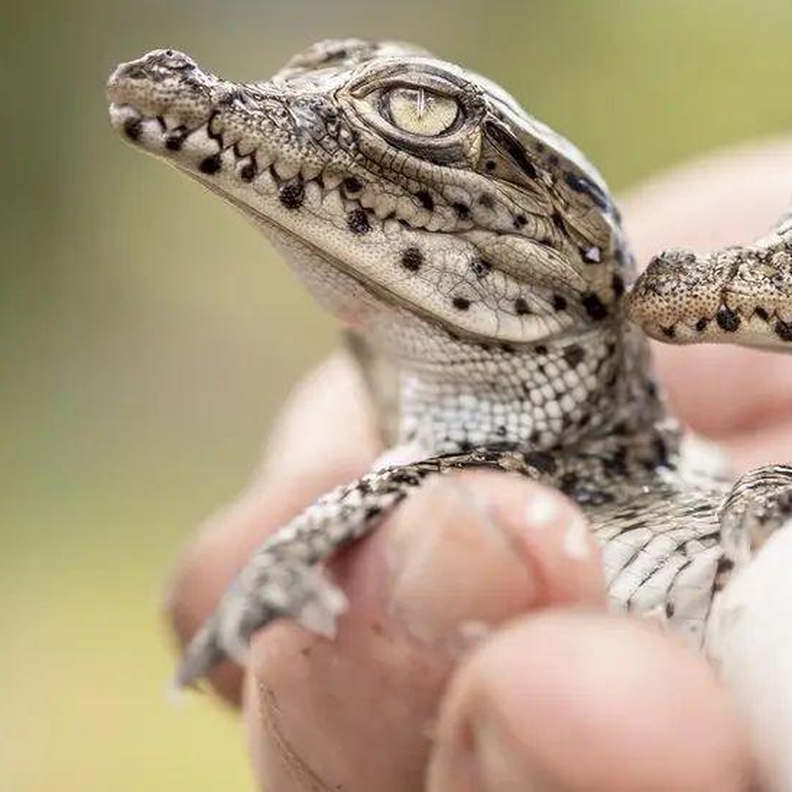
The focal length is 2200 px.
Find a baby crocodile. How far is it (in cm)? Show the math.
Location: (450, 312)
Endpoints: (178, 52), (698, 630)
Apparent size = sqrt((698 - 178)**2 + (630 - 52)**2) = 777 px
Real size ~ 5.8 cm
Depth = focal length * real size / apparent size = 2200 * 5.8 / 777 = 16.4 cm
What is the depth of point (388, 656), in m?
0.140
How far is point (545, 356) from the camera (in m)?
0.172
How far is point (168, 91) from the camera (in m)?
0.153
